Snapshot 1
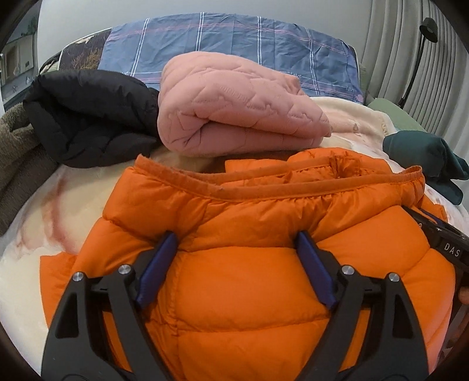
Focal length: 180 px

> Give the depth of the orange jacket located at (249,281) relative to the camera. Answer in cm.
8.2 cm.
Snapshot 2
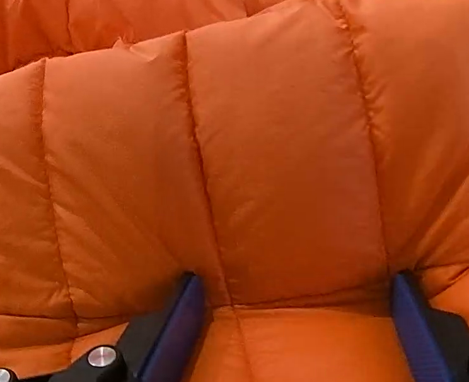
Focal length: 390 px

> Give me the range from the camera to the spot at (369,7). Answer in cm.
10.2 cm.
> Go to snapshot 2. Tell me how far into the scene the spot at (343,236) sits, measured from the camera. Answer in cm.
10.7 cm.
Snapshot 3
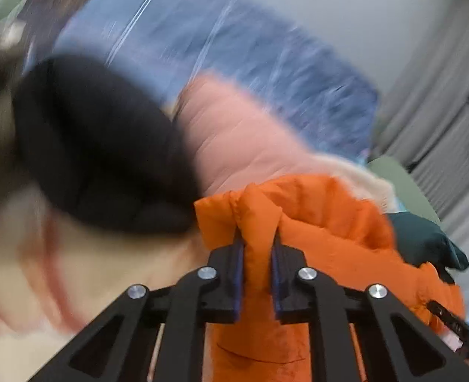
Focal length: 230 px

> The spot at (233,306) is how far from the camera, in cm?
7.2 cm.
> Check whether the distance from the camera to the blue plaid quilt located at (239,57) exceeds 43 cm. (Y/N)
Y.
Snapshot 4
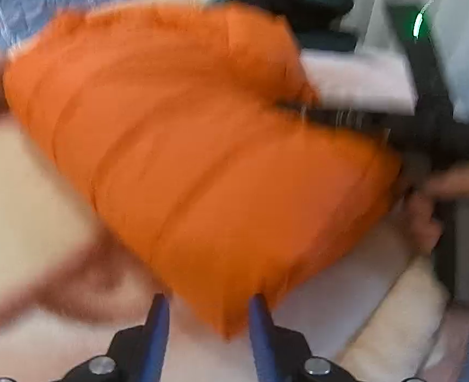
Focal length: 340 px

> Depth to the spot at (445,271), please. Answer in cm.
19.7 cm.
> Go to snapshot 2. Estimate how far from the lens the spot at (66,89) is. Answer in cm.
11.6 cm.
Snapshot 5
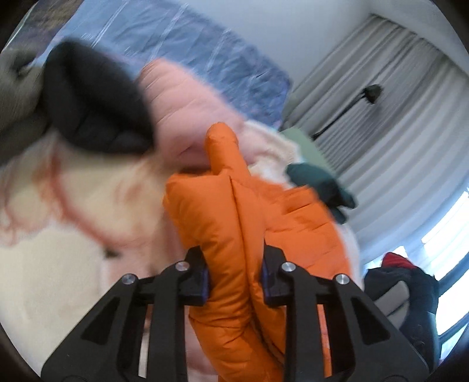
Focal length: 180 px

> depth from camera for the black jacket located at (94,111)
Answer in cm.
15.7 cm.
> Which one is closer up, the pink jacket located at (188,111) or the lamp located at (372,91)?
The pink jacket.
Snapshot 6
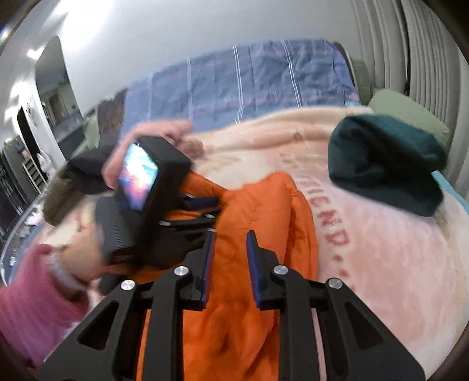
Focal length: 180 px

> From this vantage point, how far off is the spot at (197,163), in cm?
43.3 cm.
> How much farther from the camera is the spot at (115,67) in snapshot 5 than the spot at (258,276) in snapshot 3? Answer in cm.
4.1 cm.
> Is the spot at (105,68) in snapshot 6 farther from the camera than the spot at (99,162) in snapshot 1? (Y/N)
Y.
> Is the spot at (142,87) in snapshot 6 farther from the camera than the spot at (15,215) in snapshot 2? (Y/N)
Y.
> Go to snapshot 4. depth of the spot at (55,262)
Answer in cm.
18.6 cm.
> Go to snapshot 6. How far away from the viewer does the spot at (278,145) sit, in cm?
51.3 cm.
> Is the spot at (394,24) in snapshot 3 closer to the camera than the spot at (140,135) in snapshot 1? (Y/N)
N.
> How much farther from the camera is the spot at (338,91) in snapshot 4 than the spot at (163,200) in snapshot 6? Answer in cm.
22.8 cm.
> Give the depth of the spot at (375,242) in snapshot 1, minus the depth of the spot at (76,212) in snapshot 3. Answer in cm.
-6.0 cm.
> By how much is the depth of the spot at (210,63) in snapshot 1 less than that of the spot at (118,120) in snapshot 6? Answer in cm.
92.4 cm.
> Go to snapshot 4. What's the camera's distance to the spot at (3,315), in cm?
15.3 cm.
